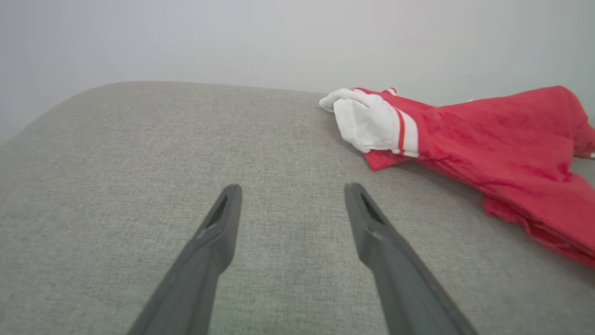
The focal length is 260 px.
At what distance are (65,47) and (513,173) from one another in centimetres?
71.1

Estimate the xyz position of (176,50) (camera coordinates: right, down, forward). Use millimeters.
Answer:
(-234, -224, 477)

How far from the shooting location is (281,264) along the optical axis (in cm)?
16.3

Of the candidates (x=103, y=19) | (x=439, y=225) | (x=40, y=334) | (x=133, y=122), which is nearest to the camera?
(x=40, y=334)

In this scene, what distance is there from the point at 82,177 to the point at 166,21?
0.365 meters

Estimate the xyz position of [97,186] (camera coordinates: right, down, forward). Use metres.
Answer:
(-0.161, 0.015, 0.202)

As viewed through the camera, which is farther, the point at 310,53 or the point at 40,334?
the point at 310,53

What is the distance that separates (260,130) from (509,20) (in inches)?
20.41

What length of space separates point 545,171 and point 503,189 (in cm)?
4.0

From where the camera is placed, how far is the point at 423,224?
7.44 inches

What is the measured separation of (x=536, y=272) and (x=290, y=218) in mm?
166

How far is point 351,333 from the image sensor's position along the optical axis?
139 millimetres

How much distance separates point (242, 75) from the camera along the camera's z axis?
1.673 ft

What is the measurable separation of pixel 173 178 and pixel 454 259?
8.41 inches

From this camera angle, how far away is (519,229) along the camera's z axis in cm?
19.2

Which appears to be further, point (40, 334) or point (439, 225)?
point (439, 225)

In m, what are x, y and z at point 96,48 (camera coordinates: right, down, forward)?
(-0.391, -0.230, 0.470)

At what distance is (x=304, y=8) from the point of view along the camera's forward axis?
436 millimetres

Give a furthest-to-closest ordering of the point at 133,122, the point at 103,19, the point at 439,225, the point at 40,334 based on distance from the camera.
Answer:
the point at 103,19 → the point at 133,122 → the point at 439,225 → the point at 40,334

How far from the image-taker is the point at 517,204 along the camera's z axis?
0.179 m

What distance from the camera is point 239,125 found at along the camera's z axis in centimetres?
27.7

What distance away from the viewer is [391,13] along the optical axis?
1.453 feet

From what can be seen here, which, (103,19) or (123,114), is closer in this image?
(123,114)
